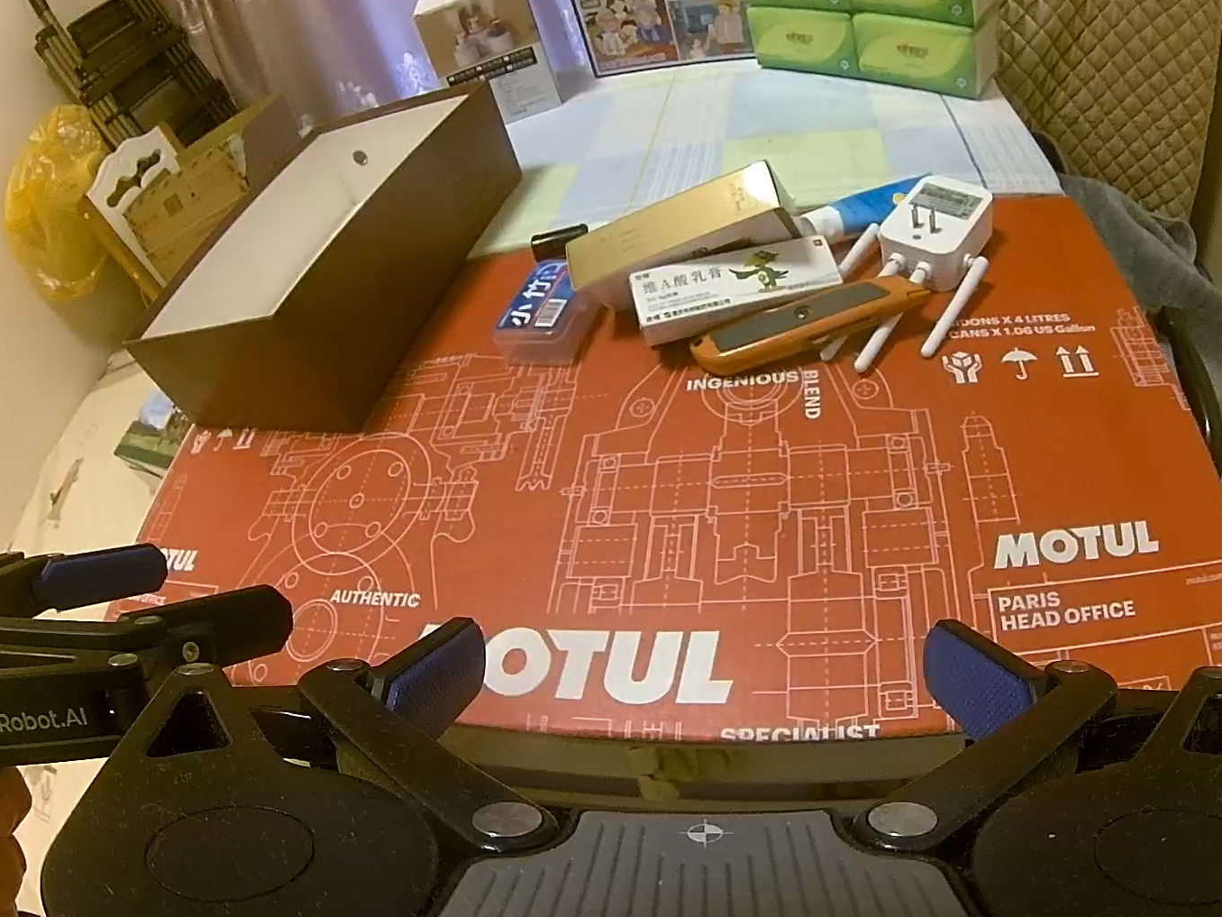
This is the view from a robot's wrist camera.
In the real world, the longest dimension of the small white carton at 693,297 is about 12.8 centimeters.
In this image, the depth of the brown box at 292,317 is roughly 37.2 centimeters.
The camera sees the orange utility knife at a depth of 39.0 centimeters.
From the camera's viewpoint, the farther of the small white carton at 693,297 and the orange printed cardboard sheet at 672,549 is the small white carton.
